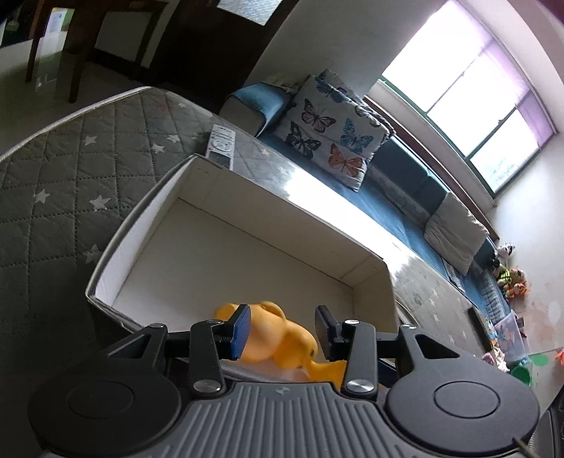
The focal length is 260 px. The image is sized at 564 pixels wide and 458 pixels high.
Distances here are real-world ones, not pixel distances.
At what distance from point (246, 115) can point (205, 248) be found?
3.108 feet

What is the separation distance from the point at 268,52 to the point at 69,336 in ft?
6.305

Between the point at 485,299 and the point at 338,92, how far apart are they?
2.016 metres

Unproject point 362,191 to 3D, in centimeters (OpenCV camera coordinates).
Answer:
(48.8, -35.5, 156.2)

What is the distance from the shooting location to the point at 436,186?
1.695 metres

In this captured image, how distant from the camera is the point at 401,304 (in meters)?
0.429

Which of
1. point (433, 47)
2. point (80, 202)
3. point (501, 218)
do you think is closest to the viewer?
point (80, 202)

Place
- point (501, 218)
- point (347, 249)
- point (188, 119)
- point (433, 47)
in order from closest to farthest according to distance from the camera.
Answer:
point (347, 249), point (188, 119), point (433, 47), point (501, 218)

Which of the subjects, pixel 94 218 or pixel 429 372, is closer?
pixel 429 372

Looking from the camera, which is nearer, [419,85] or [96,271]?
[96,271]

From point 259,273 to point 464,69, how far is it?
9.287 ft

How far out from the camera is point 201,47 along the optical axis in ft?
5.067

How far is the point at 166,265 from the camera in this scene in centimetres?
23.2

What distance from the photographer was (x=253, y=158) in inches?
17.65

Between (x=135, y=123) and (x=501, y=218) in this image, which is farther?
(x=501, y=218)

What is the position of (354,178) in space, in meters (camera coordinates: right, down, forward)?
(0.405, -0.407, 1.450)

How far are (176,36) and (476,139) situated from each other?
2987 millimetres

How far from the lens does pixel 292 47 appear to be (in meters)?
1.391

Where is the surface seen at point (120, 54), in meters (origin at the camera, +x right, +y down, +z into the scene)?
(-1.419, -1.678, 1.457)

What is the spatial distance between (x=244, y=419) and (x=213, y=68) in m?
2.220

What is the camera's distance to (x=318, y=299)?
1.039ft

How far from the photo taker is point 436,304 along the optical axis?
1.676 feet

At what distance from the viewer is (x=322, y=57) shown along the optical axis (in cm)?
140.9
